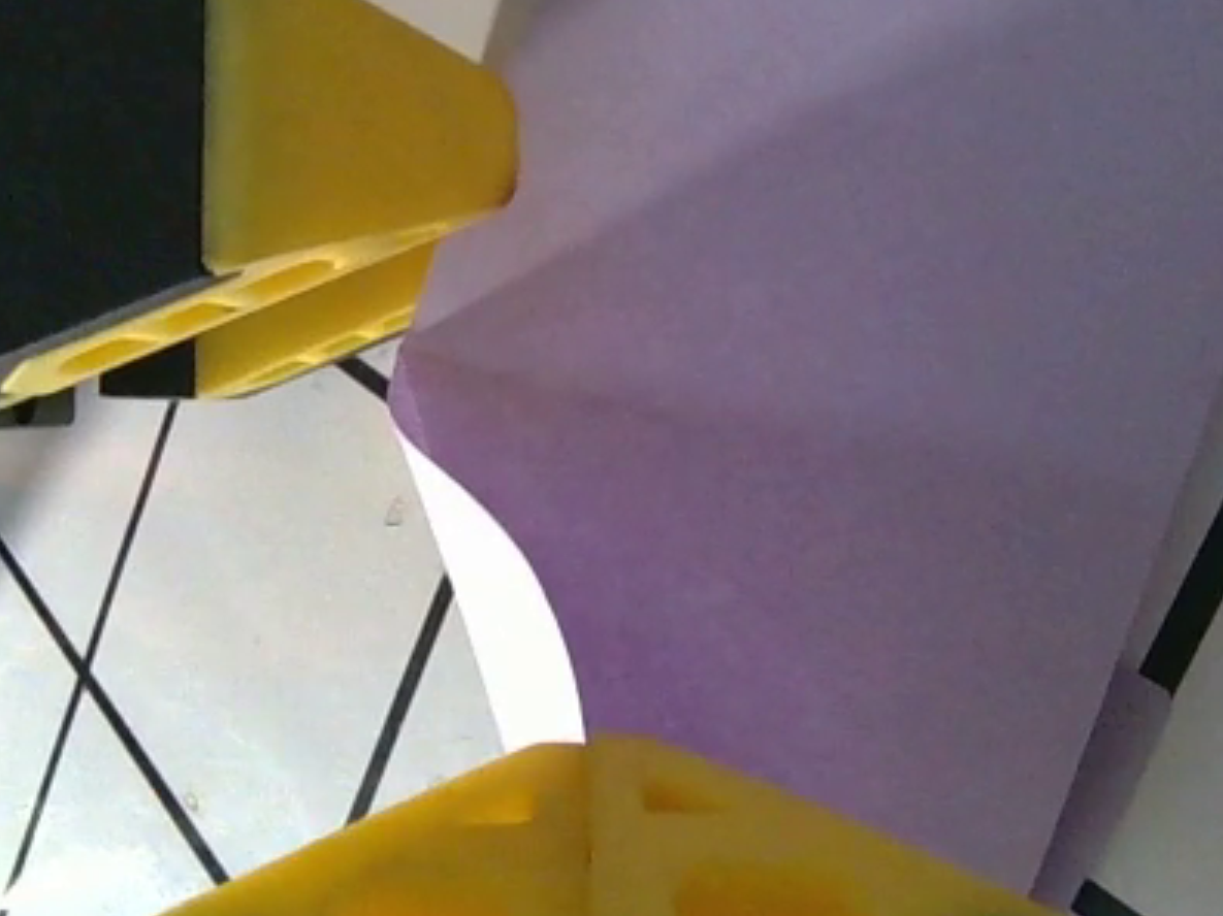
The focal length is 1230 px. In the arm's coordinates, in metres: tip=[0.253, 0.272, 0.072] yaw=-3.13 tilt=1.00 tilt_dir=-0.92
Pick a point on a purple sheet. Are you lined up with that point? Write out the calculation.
Purple sheet: pixel (924, 63)
Spot straight below the gripper: (952, 772)
Error right in the picture ≈ 0.007 m (as if seen from straight overhead; perspective puts the point's pixel left of the landing spot)
Error up in the picture ≈ 0.084 m
Picture right, in the arm's axes = (cos(yaw), sin(yaw)) = (cos(-3.13), sin(-3.13)) = (-1.000, -0.012)
Picture up, in the arm's axes = (-sin(yaw), cos(yaw)) = (0.012, -1.000)
Move = error right × picture right + error up × picture up = 0.007 × (-1.000, -0.012) + 0.084 × (0.012, -1.000) = (-0.006, -0.084) m
Goal = tip + move = (0.253, 0.272) + (-0.006, -0.084) = (0.247, 0.188) m
Distance to move = √((-0.006)² + (-0.084)²) = 0.084 m
Lined up (within 0.02 m)? 0.084 ≥ 0.02, so no
